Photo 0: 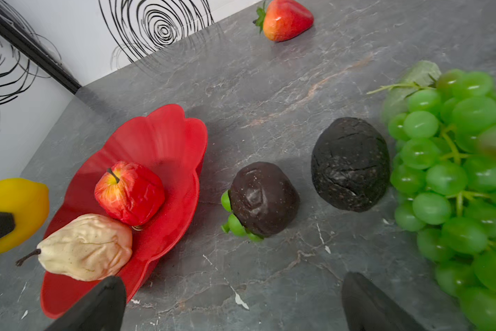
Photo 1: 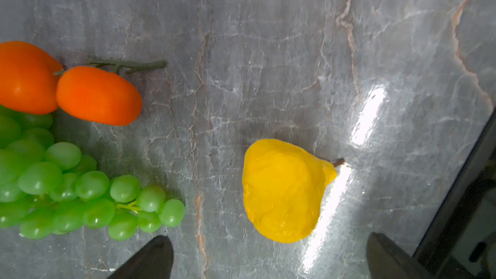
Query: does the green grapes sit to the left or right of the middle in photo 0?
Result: Right.
